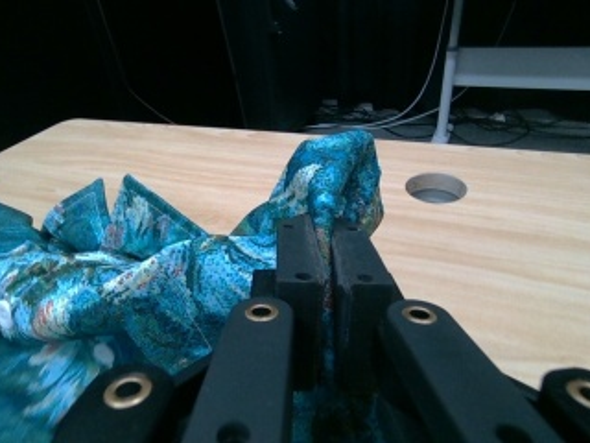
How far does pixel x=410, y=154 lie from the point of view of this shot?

39.9 cm.

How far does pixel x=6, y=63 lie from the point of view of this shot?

102.7 cm.

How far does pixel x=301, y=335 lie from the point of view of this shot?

7.6 cm.

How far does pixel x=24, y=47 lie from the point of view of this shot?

106.2 cm.

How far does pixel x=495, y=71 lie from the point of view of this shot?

158.4 cm.

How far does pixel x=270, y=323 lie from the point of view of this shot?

6.6 cm.

